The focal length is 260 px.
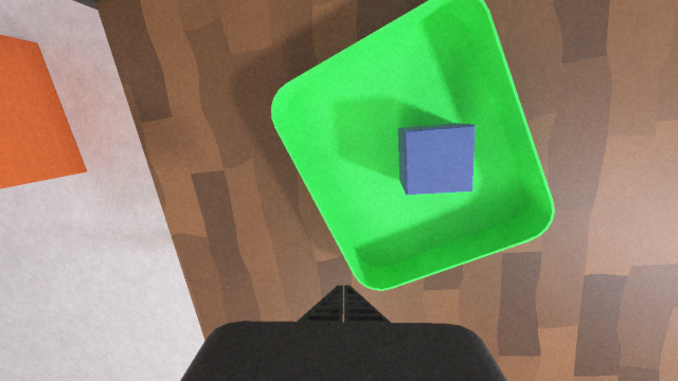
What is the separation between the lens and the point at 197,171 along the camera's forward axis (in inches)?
11.87

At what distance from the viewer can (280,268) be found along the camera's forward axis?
0.32 metres

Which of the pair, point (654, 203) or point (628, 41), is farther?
point (654, 203)

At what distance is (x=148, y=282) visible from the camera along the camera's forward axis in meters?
1.31

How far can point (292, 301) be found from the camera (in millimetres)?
334

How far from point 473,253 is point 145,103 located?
372 millimetres

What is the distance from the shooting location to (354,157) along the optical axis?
10.76 inches

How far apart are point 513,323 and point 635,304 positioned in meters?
0.12

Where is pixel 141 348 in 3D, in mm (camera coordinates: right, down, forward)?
(-1078, 864, 1445)

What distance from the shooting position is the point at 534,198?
249mm

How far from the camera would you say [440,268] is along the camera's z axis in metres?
0.26

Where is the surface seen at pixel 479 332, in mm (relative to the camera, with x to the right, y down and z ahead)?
(167, 170, 316)

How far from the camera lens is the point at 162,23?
26.3 centimetres

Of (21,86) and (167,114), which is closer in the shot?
(167,114)

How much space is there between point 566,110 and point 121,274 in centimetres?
175.6

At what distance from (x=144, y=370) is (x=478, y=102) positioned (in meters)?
2.06

